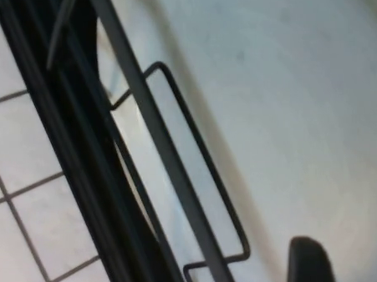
Work out how far the spot at pixel (13, 66) is from the camera's viewpoint. [inches] Answer in a sentence.
The distance between the lens and the spot at pixel (13, 66) is 15 inches.
Give the depth of the spot at pixel (49, 209) relative to the camera. [inches] Answer in a sentence.
From the lens, the spot at pixel (49, 209) is about 15 inches away.
Determine whether the spot at pixel (9, 164) is located at a distance greater than 28 inches from the camera.
No.
Kindly provide the distance between the spot at pixel (46, 153) and the spot at pixel (13, 66). [inches] Answer in a sentence.
The direct distance between the spot at pixel (46, 153) and the spot at pixel (13, 66) works out to 3 inches.
Quick sanity check: the spot at pixel (6, 201) more than 6 inches out from the camera?
Yes.
Estimate the distance that separates the spot at pixel (6, 201) and the spot at pixel (34, 221). [inches] Answer in a sentence.
distance from the spot at pixel (6, 201) to the spot at pixel (34, 221) is roughly 1 inch
distance camera the spot at pixel (46, 153)
[inches] Answer in a sentence.
The range from the camera to the spot at pixel (46, 153) is 15 inches.
